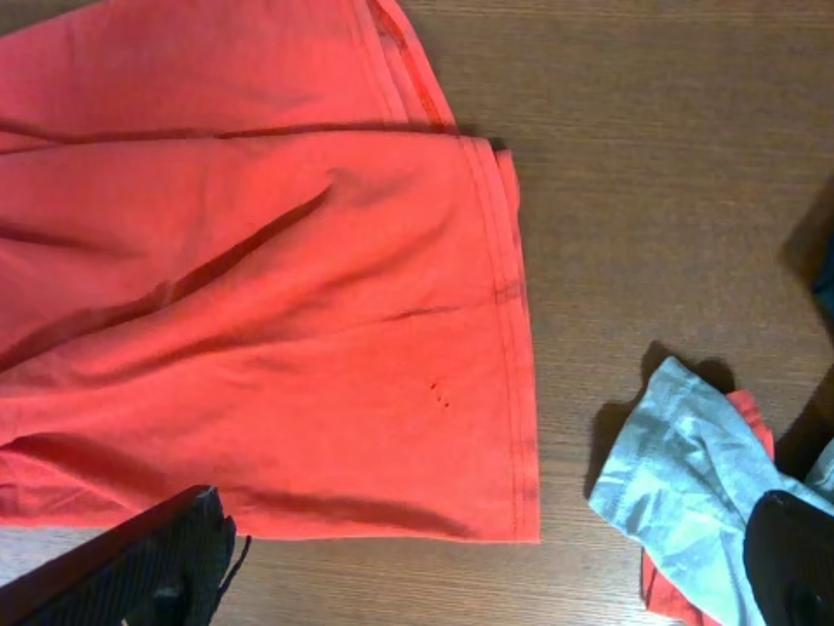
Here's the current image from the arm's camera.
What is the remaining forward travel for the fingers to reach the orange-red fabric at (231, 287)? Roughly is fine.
About 9 in, forward only.

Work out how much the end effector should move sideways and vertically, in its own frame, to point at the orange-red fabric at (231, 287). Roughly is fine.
Move 6 in left and 2 in down.

